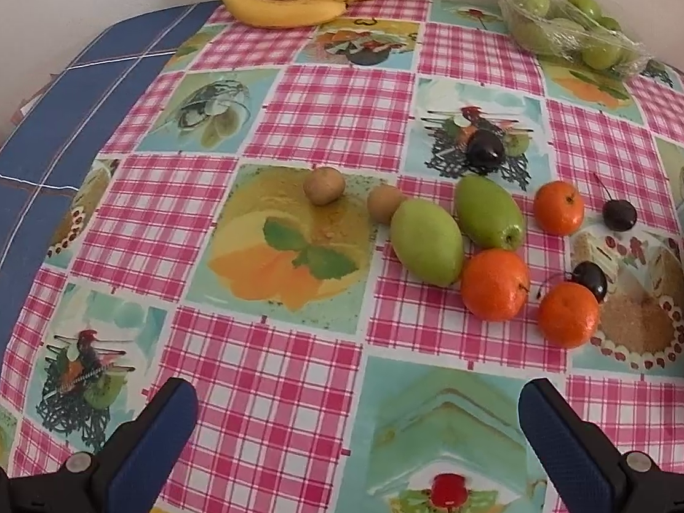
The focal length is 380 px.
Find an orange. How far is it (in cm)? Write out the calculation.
Position in the image: (493, 276)
Edges: (491, 320), (498, 248)
Size in the image = sqrt((498 - 491)^2 + (320 - 248)^2) = 72 px
Real size: about 3.9 cm
Distance from the camera = focal length * real size / size in the image = 380 * 3.9 / 72 = 20.6 cm
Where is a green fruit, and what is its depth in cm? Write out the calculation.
Position in the image: (425, 235)
Edges: (391, 220), (462, 261)
Size in the image = sqrt((462 - 391)^2 + (261 - 220)^2) = 82 px
Real size: about 4.7 cm
Distance from the camera = focal length * real size / size in the image = 380 * 4.7 / 82 = 21.8 cm
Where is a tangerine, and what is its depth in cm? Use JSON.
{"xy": [558, 204], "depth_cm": 21.4}
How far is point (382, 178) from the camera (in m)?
0.26
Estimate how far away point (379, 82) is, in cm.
30.9
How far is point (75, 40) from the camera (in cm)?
49.4
